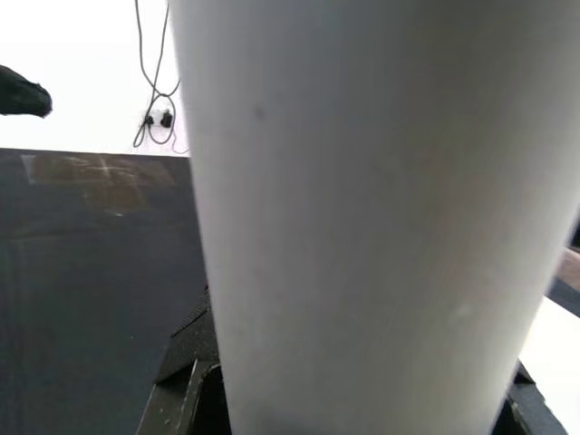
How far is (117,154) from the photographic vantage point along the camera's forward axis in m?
0.47

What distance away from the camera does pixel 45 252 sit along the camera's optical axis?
0.986 ft

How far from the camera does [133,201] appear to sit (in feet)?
1.34

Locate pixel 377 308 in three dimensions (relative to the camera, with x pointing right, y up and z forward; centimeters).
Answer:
(1.2, -1.3, 4.9)

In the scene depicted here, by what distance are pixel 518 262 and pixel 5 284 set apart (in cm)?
32.2

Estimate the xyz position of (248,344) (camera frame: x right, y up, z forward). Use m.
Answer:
(-0.006, -0.021, 0.057)

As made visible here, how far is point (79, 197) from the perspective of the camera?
1.237 feet

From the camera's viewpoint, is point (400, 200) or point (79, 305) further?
point (79, 305)

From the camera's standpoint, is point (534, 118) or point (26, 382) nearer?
point (534, 118)

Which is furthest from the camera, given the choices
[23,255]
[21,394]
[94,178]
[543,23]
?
[94,178]

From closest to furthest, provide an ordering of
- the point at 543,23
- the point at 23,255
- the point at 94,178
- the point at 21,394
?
the point at 543,23
the point at 21,394
the point at 23,255
the point at 94,178

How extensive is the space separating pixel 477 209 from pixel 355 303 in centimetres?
1.9

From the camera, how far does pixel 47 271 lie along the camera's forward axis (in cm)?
28.6

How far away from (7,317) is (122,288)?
0.253ft

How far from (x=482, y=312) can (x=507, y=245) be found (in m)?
0.01

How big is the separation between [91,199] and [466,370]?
0.40 meters

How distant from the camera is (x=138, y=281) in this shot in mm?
314

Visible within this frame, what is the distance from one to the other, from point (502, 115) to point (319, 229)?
0.94 inches

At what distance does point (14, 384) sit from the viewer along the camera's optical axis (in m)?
0.21

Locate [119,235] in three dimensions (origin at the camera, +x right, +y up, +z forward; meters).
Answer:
(-0.165, -0.022, 0.352)

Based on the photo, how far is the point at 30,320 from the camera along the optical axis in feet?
0.82

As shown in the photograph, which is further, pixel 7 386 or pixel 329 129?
pixel 7 386

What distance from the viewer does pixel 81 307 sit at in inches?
10.70
